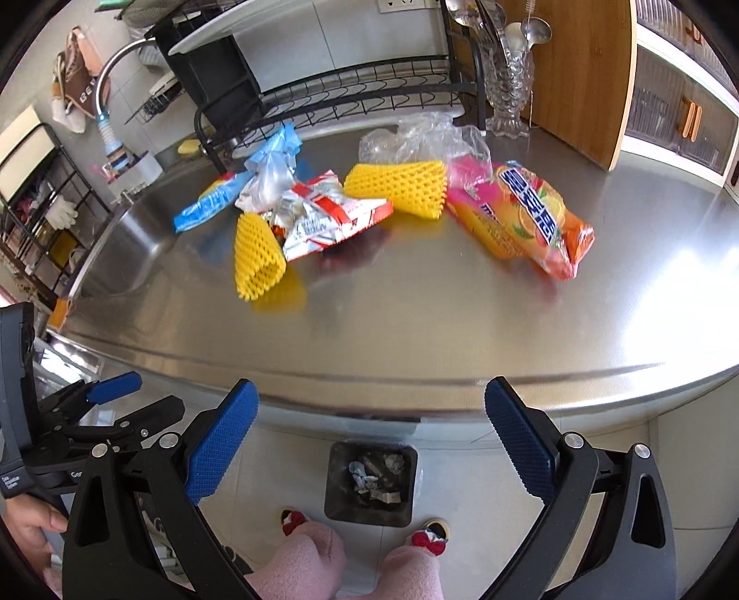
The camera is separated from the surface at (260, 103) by forty-five centimetres.
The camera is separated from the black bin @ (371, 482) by sixty-five centimetres.
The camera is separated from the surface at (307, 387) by eighteen centimetres.
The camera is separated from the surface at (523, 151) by twenty-seven centimetres.
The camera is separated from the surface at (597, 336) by fifteen centimetres.
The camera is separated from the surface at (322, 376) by eighteen centimetres.
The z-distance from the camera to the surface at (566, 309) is seventeen centimetres.
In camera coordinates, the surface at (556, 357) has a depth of fifteen centimetres.
